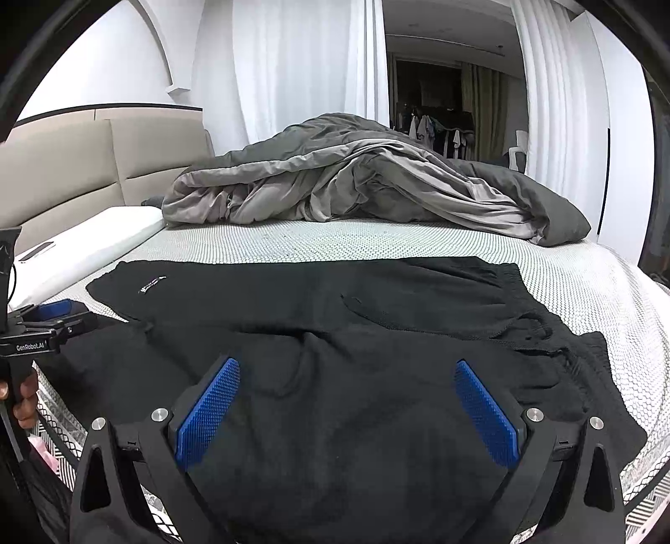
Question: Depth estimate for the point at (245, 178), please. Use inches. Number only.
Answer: 27.4

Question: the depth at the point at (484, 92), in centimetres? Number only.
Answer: 276.6

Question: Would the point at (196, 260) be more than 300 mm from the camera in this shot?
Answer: Yes

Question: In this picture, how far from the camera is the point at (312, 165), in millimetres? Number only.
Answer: 678

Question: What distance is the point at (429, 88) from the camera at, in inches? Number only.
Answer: 118.6

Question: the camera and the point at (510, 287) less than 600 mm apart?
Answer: Yes

